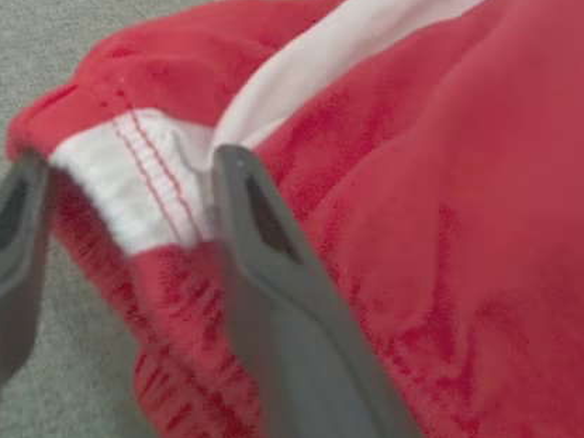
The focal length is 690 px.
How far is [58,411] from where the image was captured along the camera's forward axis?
119 mm

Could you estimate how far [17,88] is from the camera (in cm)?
16.5

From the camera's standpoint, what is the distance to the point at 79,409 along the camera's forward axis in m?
0.12

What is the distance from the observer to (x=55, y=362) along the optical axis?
12.4cm
